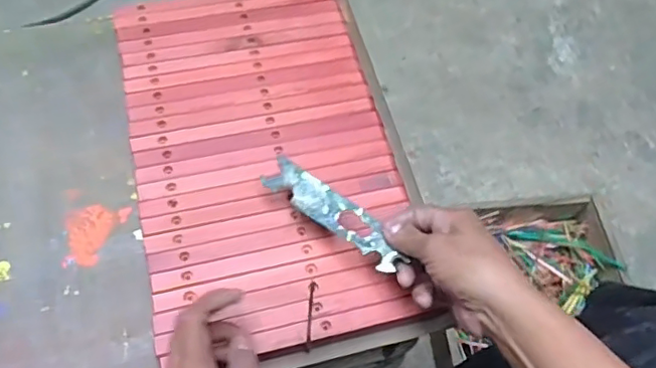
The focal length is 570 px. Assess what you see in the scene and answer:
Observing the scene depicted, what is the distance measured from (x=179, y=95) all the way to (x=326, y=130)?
14.1 cm

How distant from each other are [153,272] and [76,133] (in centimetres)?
17.7

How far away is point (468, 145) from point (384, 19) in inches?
12.48

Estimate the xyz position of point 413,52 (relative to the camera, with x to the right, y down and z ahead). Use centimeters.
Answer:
(15.7, -24.2, 105.8)

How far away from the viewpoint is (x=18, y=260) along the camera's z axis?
476 millimetres

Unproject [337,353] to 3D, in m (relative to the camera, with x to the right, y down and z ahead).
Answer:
(0.008, 0.136, 0.459)

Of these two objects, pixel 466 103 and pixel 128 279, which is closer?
pixel 128 279

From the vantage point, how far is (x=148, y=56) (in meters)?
0.553

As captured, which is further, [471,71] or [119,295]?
[471,71]

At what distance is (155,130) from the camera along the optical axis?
20.18 inches

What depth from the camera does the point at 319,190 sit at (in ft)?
1.500

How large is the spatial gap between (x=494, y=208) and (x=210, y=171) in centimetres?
47.3

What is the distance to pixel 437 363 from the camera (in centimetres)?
77.8

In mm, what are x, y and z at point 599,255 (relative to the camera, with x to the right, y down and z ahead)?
(383, 102, 809)

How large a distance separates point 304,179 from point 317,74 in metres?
0.141

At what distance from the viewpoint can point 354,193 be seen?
49.7cm

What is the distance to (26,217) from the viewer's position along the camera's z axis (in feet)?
1.622

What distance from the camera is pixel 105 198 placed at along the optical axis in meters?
0.508

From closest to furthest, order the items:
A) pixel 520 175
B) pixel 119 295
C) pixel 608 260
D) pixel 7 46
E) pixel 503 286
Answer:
pixel 503 286, pixel 119 295, pixel 7 46, pixel 608 260, pixel 520 175

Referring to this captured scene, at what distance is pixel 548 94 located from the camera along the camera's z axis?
1014 mm

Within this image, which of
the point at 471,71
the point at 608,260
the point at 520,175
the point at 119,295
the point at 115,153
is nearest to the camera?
the point at 119,295

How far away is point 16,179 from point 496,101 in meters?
0.773

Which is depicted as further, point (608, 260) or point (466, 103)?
point (466, 103)
